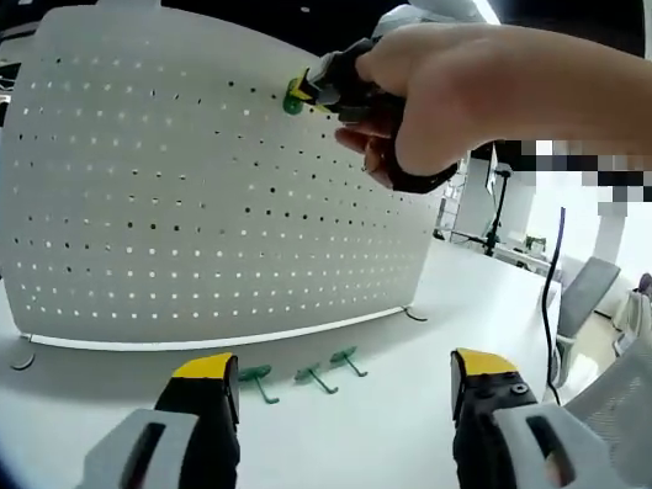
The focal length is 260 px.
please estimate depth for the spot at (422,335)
444 mm
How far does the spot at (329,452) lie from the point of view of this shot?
187 mm
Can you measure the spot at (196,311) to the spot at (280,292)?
114 mm
